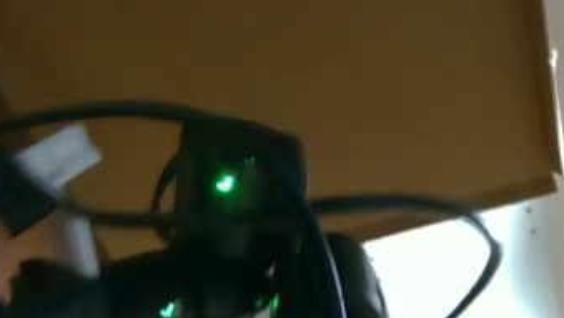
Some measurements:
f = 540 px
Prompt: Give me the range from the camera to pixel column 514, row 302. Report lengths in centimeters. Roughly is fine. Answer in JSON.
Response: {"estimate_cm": 290}

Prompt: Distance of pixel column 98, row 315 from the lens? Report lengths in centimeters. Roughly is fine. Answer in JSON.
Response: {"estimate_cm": 25}

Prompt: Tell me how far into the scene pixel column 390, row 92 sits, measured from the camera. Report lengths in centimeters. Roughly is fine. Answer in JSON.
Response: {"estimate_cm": 81}

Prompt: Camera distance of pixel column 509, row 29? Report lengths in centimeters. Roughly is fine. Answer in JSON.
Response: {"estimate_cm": 74}

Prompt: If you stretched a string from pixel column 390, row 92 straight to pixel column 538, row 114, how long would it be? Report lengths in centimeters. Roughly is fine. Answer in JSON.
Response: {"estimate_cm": 23}

